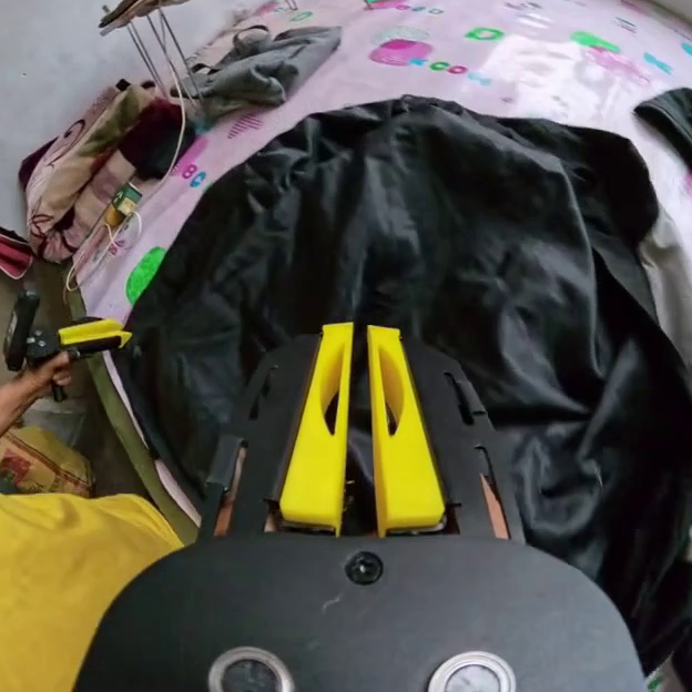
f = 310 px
Point (255, 74) appears at a camera distance of 48.8 centimeters.
The depth of point (78, 288) is 62.7 centimeters.
Ranking point (79, 261) and point (242, 149) by depth, the farther comes out as point (79, 261).
Between point (125, 196) and point (306, 571), the more distant from the lens is point (125, 196).
Measured from the camera, point (211, 138) is 59.3 centimeters away.
